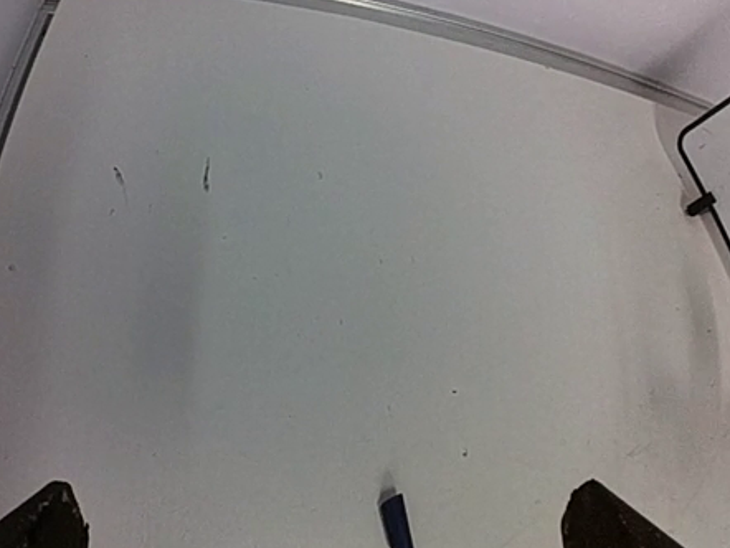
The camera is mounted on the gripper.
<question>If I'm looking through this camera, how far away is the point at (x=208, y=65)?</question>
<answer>Looks like 41.6 centimeters.</answer>
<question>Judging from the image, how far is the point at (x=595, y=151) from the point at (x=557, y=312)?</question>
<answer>About 18.7 centimeters, straight-line.</answer>
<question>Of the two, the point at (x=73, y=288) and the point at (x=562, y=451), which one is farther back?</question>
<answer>I'd go with the point at (x=562, y=451).</answer>
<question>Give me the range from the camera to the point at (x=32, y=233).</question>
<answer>32.9 centimeters, roughly.</answer>
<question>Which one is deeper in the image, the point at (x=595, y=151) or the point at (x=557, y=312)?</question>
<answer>The farther one is the point at (x=595, y=151).</answer>
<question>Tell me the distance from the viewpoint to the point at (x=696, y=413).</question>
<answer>44.6 centimeters or so.</answer>
